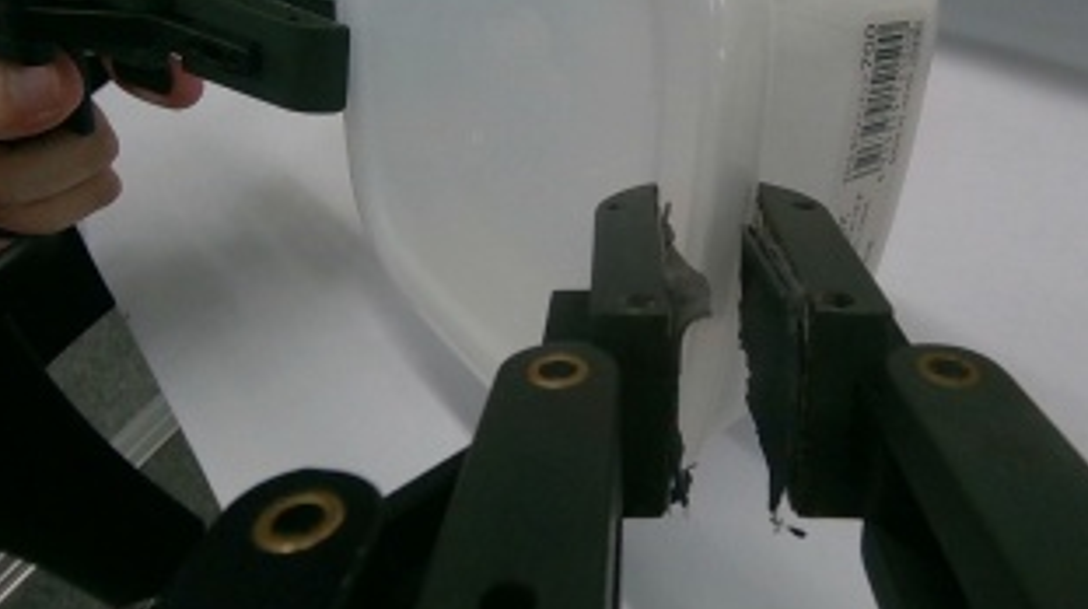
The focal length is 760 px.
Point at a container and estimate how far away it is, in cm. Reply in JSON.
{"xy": [638, 5], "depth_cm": 11.3}
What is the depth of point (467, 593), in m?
0.046
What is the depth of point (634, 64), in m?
0.120
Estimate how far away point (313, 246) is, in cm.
30.3
